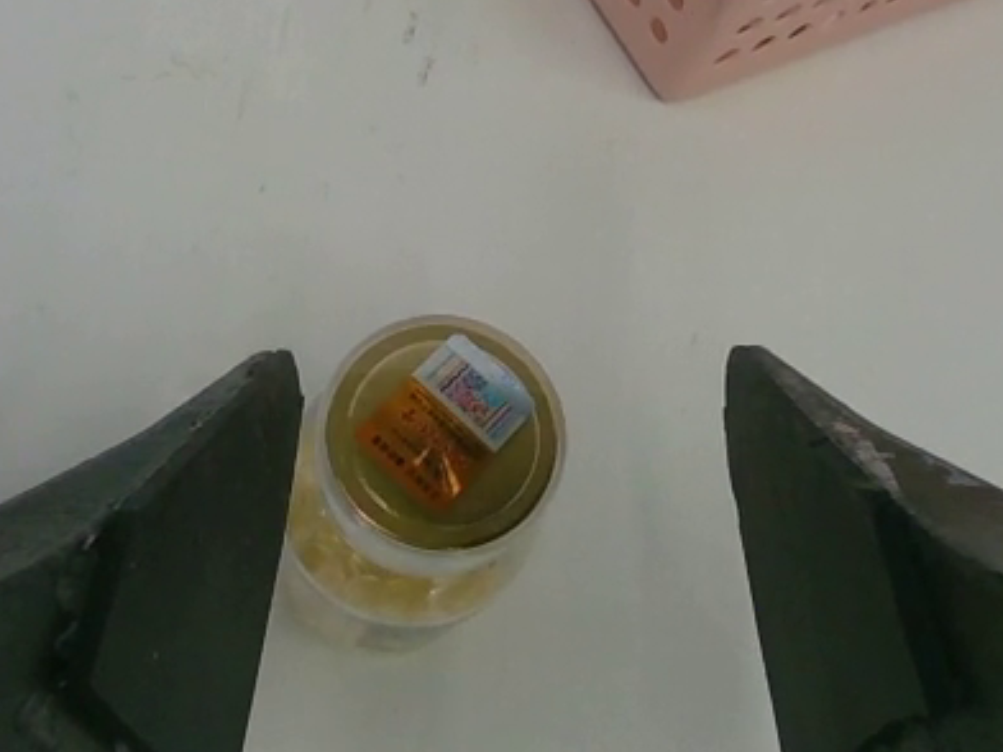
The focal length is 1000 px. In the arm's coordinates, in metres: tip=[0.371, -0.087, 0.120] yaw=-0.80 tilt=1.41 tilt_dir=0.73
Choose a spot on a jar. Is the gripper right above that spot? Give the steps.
Jar: at (387, 564)
Going straight down, the gripper lands at: (498, 388)
Offset right in the image: about -0.015 m
Offset up in the image: about -0.024 m
Image right, in the arm's axes = (cos(yaw), sin(yaw)) = (cos(-0.80), sin(-0.80)) = (0.697, -0.717)
Image up, in the arm's axes = (-sin(yaw), cos(yaw)) = (0.717, 0.697)
Move = offset right * image right + offset up * image up = -0.015 * (0.697, -0.717) + (-0.024) * (0.717, 0.697) = (-0.028, -0.006) m
New position = tip + move = (0.371, -0.087) + (-0.028, -0.006) = (0.343, -0.093) m
Length of the move = sqrt((-0.028)^2 + (-0.006)^2) = 0.029 m
Lined up (within 0.02 m)? 0.029 >= 0.02, so no
